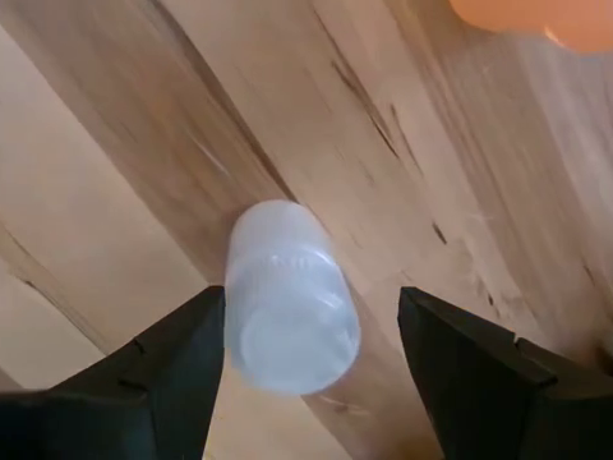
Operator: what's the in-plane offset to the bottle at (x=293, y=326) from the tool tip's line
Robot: Shift 0.7 centimetres left and 0.1 centimetres down.
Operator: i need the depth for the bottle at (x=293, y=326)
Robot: About 10.1 centimetres.
